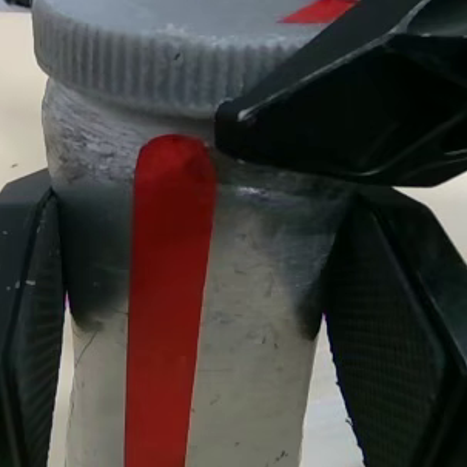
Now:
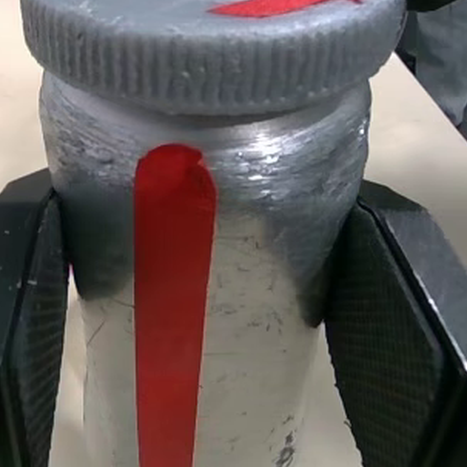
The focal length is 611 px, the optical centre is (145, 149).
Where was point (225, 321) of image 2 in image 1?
moved
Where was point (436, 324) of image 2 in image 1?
on the gripper
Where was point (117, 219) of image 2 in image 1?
on the gripper
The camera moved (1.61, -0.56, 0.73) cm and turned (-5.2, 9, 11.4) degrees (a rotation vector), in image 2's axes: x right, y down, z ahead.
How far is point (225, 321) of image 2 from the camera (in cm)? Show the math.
Same point in image 1: it moved, so can't triangulate
Depth ≈ 7.8 cm
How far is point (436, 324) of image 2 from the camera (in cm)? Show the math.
Same point in image 1: it moves with the camera, so can't triangulate
Depth ≈ 6.1 cm
